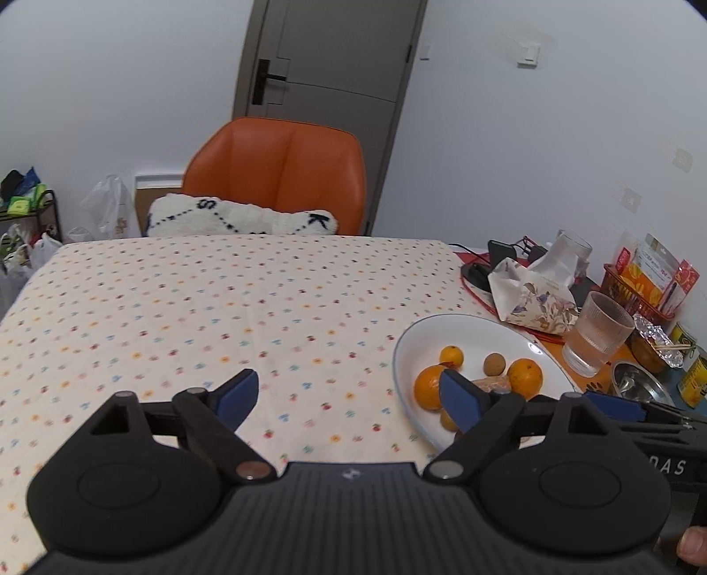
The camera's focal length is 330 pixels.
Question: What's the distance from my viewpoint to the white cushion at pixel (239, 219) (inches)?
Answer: 28.2 in

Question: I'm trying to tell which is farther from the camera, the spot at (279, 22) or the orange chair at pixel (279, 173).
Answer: the spot at (279, 22)

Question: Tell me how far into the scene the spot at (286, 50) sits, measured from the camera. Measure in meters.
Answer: 1.249 m

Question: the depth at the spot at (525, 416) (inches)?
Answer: 3.3 in

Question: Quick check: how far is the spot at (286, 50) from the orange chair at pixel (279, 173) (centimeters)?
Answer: 98.9 cm

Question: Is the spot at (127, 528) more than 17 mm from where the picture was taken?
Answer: yes

